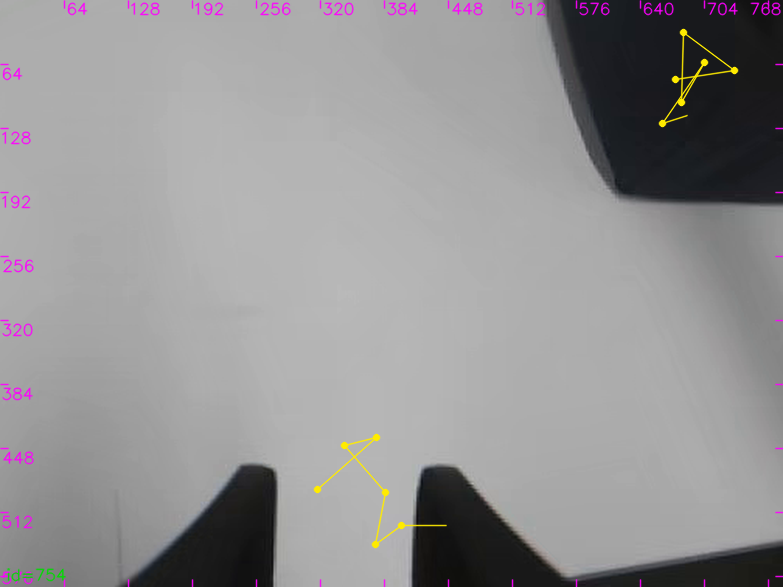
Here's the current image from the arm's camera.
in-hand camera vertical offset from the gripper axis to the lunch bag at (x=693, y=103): up by 0.045 metres
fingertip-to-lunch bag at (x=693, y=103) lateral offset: right by 0.174 metres
